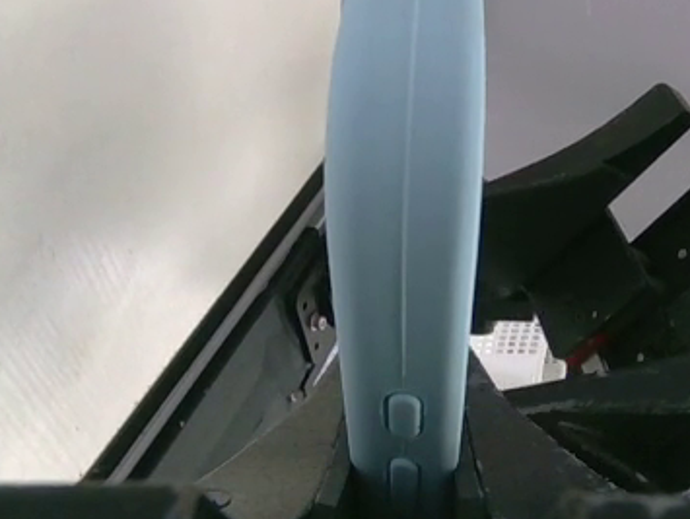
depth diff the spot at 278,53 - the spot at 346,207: 16.5 inches
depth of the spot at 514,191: 11.1 inches
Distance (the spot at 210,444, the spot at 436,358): 16.2 inches
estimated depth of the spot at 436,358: 2.9 inches
